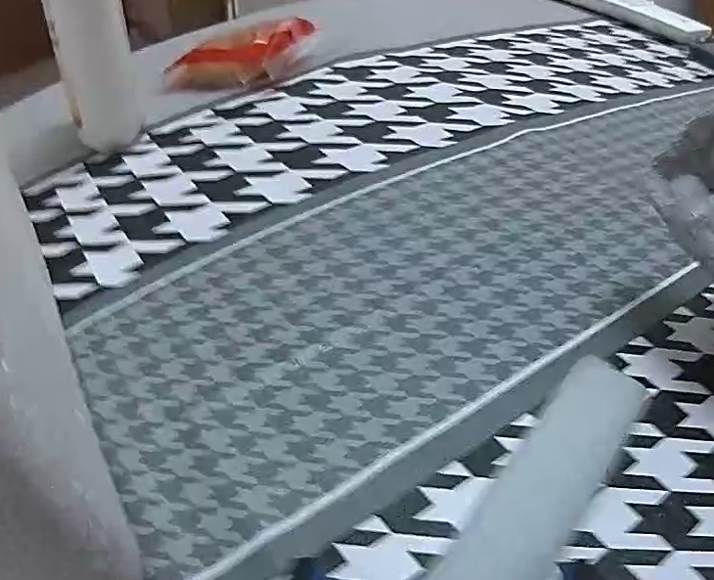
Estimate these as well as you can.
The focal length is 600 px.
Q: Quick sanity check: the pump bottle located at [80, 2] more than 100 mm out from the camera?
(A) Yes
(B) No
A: A
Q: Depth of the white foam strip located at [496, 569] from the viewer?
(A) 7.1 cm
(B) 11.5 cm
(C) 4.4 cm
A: B
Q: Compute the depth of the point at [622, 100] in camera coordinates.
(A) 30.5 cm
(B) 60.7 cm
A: A
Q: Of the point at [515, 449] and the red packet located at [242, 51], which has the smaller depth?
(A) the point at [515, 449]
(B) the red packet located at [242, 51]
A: A
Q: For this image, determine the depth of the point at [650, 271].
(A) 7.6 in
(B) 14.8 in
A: A
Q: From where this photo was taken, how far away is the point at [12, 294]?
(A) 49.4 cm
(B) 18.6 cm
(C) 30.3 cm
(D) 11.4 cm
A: D
